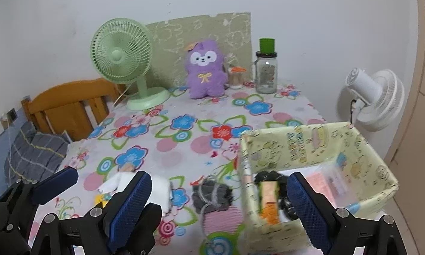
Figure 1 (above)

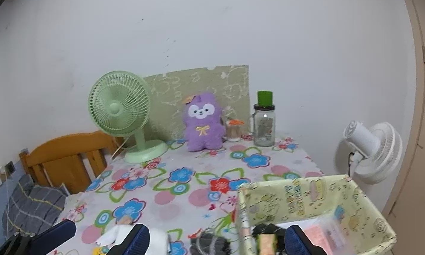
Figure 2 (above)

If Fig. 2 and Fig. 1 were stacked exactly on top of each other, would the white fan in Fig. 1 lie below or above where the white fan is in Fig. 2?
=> above
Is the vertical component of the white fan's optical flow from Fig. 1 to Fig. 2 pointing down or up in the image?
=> down
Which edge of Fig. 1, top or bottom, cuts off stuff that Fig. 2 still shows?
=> top
